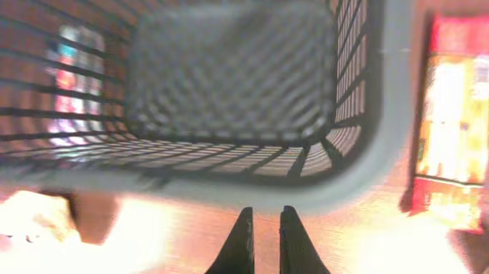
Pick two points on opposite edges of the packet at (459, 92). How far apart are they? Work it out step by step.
True span ≈ 29.3 cm
Edges: (446, 223), (467, 17)
Span in the image = √((467 − 446)² + (223 − 17)²) = 207 px
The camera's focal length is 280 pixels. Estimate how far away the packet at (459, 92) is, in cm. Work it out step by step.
Distance = focal length × true span ÷ span in the image = 280 × 29.3 ÷ 207 = 39.6 cm
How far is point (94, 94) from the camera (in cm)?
42.8
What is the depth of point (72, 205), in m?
0.534
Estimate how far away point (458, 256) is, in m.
0.394
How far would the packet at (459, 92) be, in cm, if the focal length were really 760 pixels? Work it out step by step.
Distance = focal length × true span ÷ span in the image = 760 × 29.3 ÷ 207 = 107.6 cm
